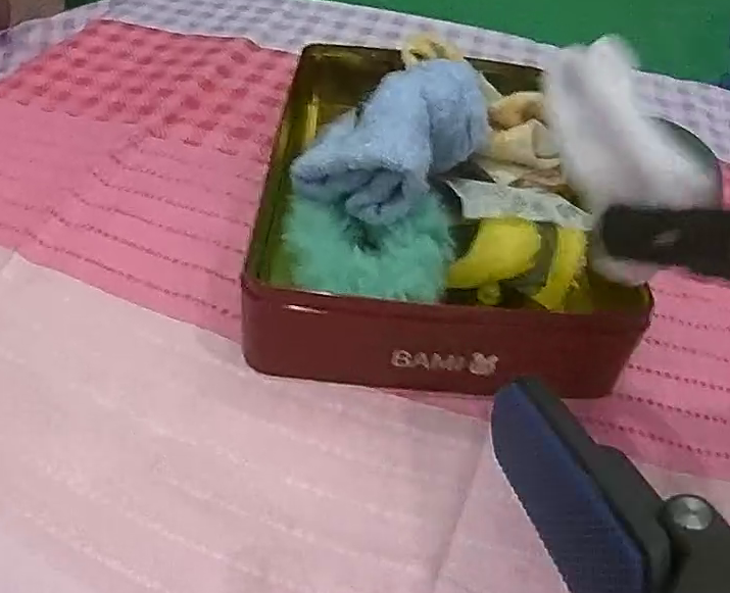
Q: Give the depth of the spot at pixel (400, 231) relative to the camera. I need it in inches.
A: Estimated at 10.5 inches.
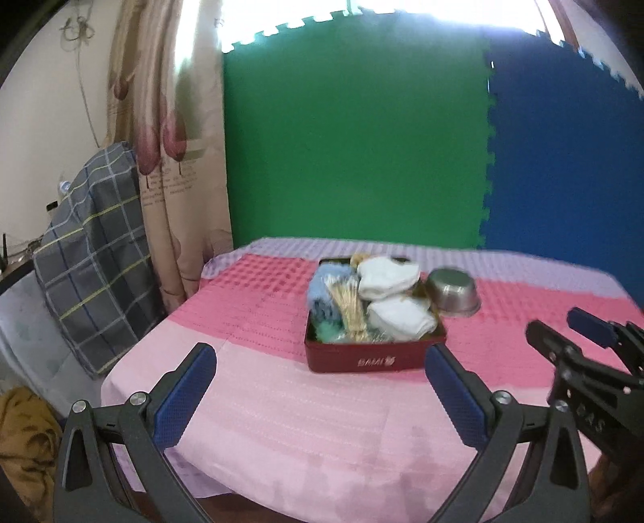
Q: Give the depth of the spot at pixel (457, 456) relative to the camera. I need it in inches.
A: Estimated at 6.5 inches.
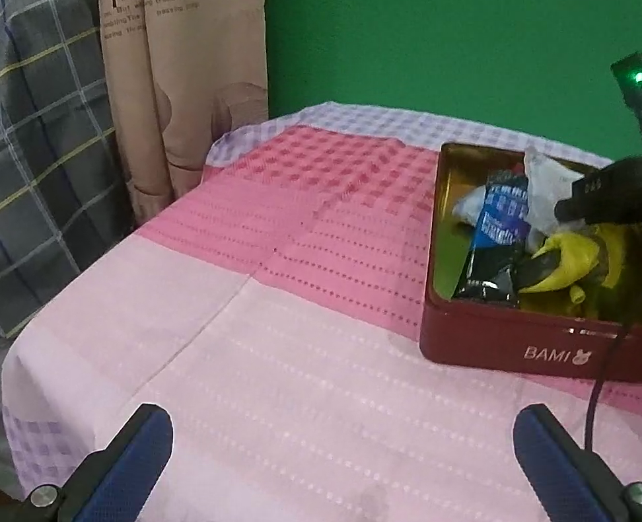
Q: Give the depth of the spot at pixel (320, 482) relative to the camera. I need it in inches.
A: Estimated at 7.1 inches.
